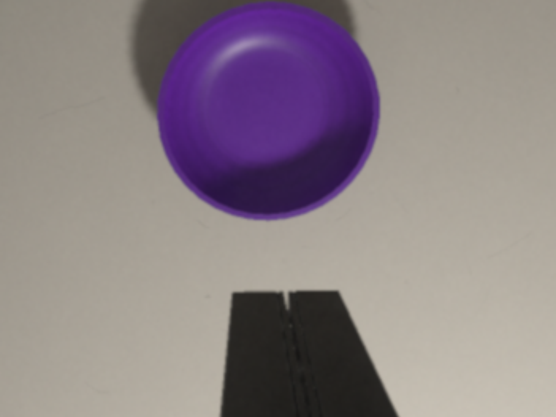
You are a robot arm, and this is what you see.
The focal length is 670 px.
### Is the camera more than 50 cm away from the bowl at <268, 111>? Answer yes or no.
no

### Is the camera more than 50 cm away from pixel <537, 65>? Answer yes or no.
no

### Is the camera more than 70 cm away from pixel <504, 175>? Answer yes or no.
no

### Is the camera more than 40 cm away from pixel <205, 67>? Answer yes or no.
no

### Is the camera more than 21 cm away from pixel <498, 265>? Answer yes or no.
yes

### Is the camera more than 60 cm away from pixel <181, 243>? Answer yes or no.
no

